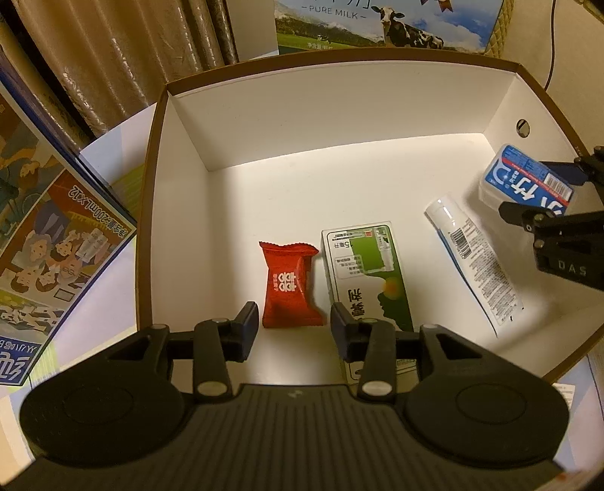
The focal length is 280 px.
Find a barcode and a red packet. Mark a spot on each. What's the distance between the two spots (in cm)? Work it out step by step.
Barcode: at (458, 237), depth ≈ 21.3 cm
Red packet: at (288, 307), depth ≈ 20.2 cm
Gap across the image ≈ 15.3 cm
Depth gap = 21.3 − 20.2 = 1.1 cm
Distance = √(gap across the image² + depth gap²) = √(15.3² + 1.1²) = 15.3 cm
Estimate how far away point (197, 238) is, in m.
0.209
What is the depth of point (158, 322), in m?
0.119
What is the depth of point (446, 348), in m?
0.081
